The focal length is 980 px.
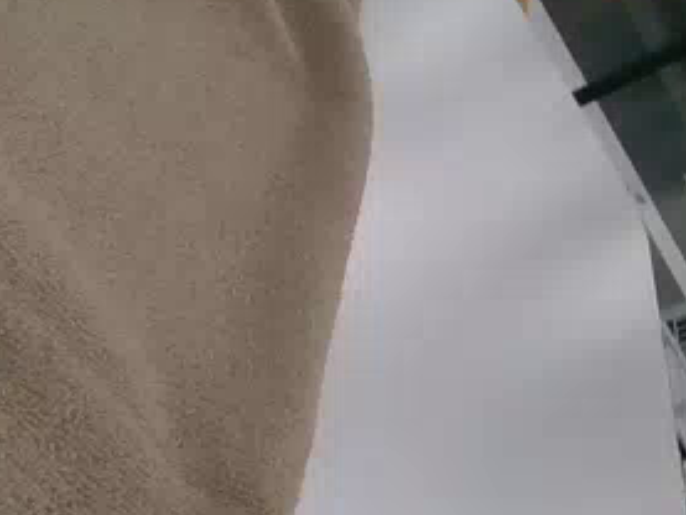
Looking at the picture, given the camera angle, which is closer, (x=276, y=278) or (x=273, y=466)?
(x=273, y=466)

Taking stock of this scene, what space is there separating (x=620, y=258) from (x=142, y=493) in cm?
65.0

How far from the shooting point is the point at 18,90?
0.754 ft

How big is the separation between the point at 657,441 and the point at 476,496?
0.319 metres

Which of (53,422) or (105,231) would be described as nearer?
(53,422)

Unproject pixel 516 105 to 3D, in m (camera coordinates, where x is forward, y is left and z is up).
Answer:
(0.717, -0.122, 0.108)

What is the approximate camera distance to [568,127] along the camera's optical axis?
0.829 m

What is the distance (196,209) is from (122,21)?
5.9cm

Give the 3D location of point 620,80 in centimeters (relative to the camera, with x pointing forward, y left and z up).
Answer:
(199.9, -54.3, 34.7)

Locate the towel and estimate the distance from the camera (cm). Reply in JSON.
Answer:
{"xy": [92, 238], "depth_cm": 22.9}

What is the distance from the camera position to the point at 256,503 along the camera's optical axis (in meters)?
0.231

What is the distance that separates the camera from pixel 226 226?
0.281 meters

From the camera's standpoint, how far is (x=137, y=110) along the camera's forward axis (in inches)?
10.59

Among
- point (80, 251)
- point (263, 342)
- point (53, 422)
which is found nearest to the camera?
point (53, 422)

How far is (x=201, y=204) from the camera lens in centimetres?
27.6

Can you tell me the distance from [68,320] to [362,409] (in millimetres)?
155

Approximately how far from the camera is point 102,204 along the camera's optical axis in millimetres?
238

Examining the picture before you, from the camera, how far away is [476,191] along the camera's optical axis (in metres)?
0.559
